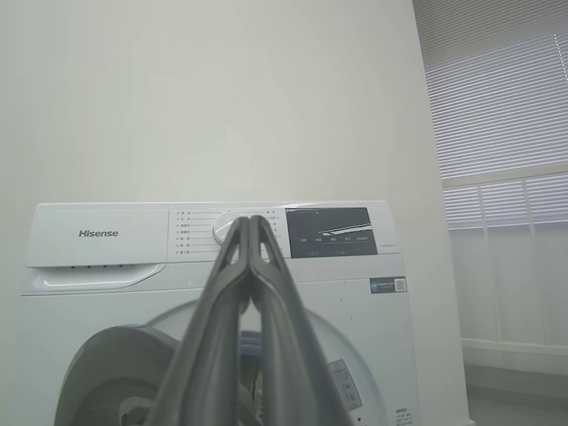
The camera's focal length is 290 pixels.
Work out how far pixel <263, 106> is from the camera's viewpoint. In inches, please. 42.7 inches.
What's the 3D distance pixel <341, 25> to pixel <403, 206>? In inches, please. 32.5 inches.
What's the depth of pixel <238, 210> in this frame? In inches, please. 18.7 inches.
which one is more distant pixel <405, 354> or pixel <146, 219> Pixel <405, 354>.
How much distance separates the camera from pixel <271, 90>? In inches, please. 43.4 inches.
